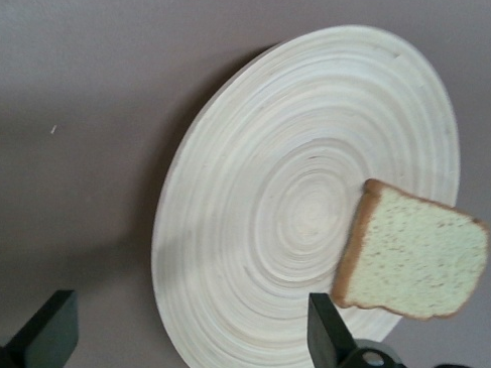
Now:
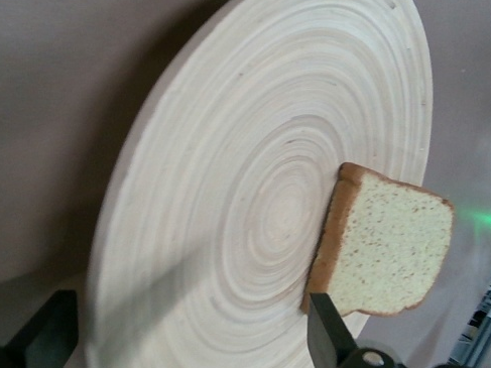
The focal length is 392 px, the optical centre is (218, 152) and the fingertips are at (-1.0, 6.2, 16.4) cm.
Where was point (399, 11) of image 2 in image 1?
[403, 59]
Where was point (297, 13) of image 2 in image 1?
[305, 66]
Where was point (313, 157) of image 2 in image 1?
[336, 172]
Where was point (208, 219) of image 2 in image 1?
[241, 207]
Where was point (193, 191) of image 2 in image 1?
[228, 184]
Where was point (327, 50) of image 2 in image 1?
[339, 90]
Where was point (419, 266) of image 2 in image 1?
[450, 278]
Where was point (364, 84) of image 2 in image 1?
[382, 115]
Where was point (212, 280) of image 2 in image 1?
[245, 253]
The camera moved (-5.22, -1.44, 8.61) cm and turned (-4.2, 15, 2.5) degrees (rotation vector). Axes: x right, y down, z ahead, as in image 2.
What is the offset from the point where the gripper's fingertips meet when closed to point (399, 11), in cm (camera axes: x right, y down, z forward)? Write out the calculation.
In image 1: (403, 59)
Lens distortion: small
Corrected for the turn = (403, 59) rotated by (4.2, -15, -2.5) degrees = (287, 31)
Parallax in x = 287 - 399 = -112 px
Pixels from centre = 287 - 218 = 69 px
Depth = (focal length * move right - pixels from centre * move ahead) / parallax = (392 * (-5.22) - 69 * 8.61) / (-112) = (-2046.24 - 594.09) / (-112) = -2640.33 / (-112) = 23.6 cm
Right of the camera ≈ 11.0 cm
Down from the camera ≈ -8.6 cm
From the fingertips = (right, down, depth) - fingertips = (11.0, -8.6, 23.6) - (-1.0, 6.2, 16.4) = (12.0, -14.8, 7.2) cm
Between the fingers? no
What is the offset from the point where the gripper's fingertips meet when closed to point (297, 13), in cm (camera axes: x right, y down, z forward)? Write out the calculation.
In image 1: (305, 66)
Lens distortion: small
Corrected for the turn = (305, 66) rotated by (4.2, -15, -2.5) degrees = (197, 36)
Parallax in x = 197 - 297 = -100 px
Pixels from centre = 197 - 218 = -21 px
Depth = (focal length * move right - pixels from centre * move ahead) / parallax = (392 * (-5.22) - (-21) * 8.61) / (-100) = (-2046.24 - (-180.81)) / (-100) = -1865.43 / (-100) = 18.7 cm
Right of the camera = (x - centre x) * depth / focal length = (297 - 218) * 18.7 / 392 = 3.8 cm
Down from the camera = (y - centre y) * depth / focal length = (13 - 152) * 18.7 / 392 = -6.6 cm
From the fingertips = (right, down, depth) - fingertips = (3.8, -6.6, 18.7) - (-1.0, 6.2, 16.4) = (4.8, -12.8, 2.3) cm
Between the fingers? no
